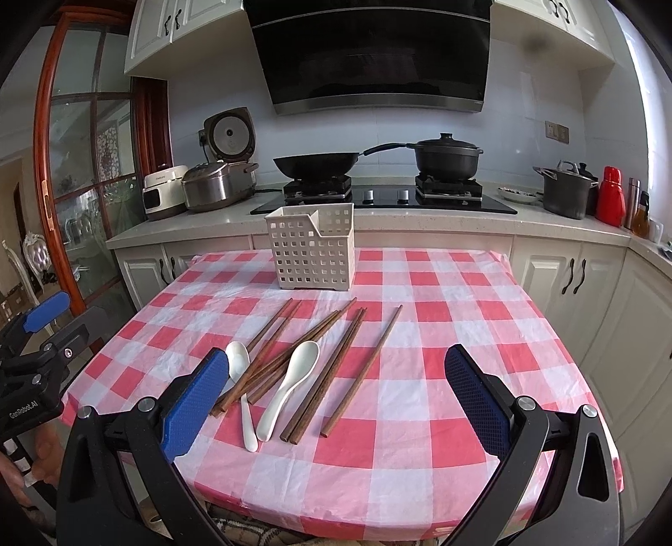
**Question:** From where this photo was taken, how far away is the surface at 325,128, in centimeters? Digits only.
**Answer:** 104.4

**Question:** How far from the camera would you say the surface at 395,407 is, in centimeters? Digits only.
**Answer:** 25.1

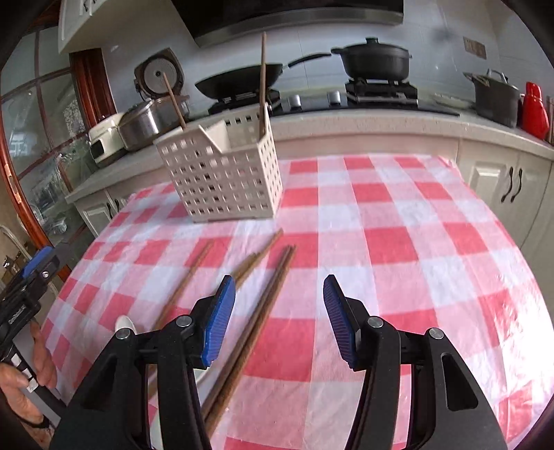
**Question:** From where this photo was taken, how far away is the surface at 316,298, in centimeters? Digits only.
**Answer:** 18.9

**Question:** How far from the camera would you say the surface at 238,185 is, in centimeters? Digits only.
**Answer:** 26.9

